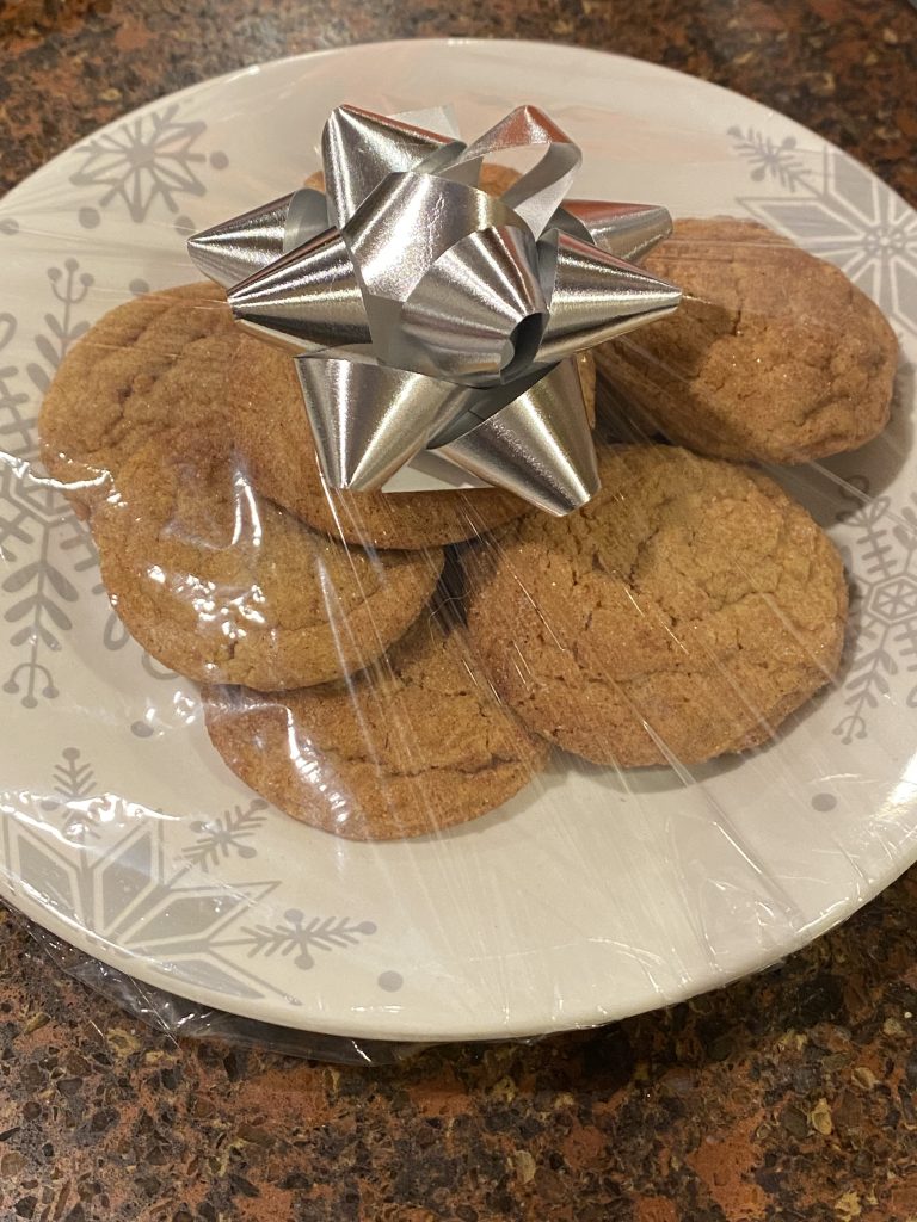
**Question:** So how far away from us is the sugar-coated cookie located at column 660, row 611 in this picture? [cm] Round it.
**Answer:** 33

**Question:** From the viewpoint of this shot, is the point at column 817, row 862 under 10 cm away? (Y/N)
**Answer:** N

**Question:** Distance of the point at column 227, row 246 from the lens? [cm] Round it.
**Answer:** 32

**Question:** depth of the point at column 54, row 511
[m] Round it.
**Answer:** 0.35

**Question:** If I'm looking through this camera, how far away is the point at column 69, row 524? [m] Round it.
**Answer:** 0.35

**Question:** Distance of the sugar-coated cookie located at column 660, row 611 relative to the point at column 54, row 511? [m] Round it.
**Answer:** 0.13

